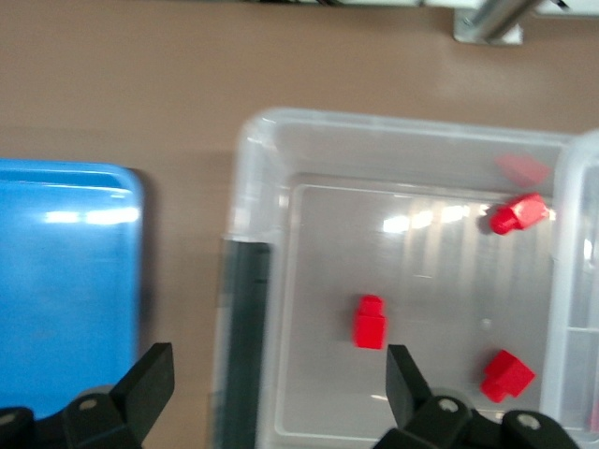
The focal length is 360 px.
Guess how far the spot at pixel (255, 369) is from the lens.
272 mm
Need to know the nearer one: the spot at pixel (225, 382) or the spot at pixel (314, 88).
the spot at pixel (225, 382)
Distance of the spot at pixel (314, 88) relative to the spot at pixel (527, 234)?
316 mm
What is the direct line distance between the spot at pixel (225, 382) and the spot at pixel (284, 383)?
190 mm
